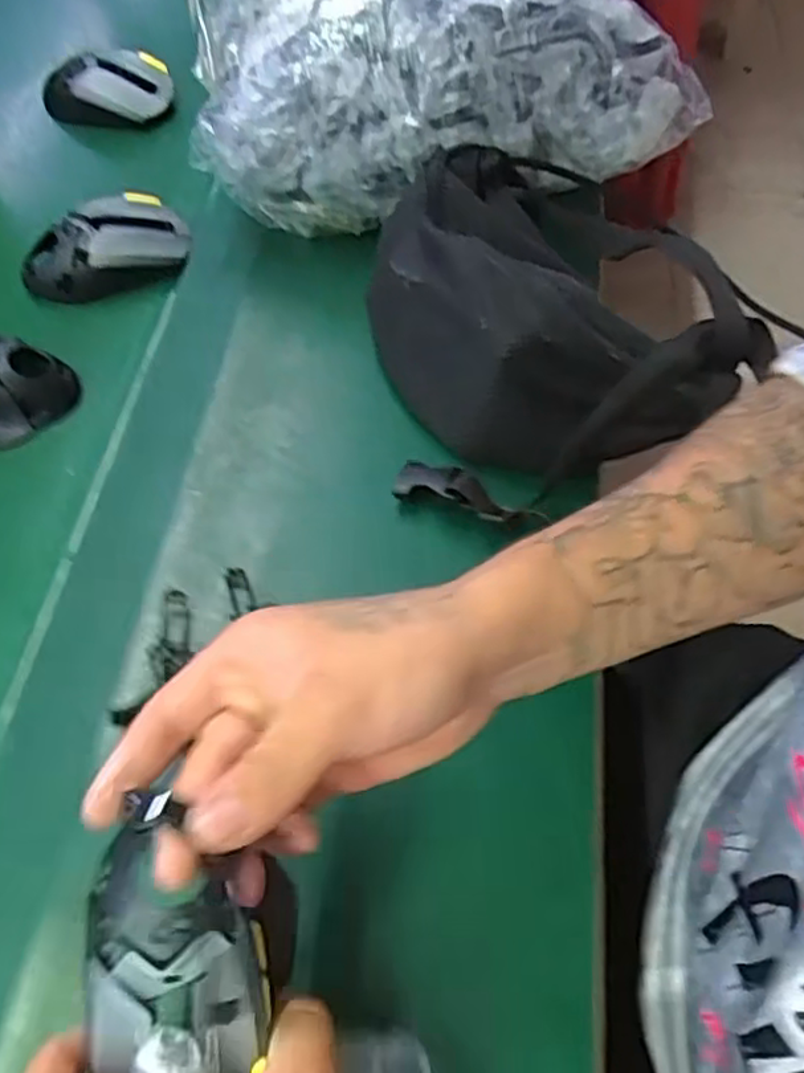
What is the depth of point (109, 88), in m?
0.661
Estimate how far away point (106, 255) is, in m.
0.560
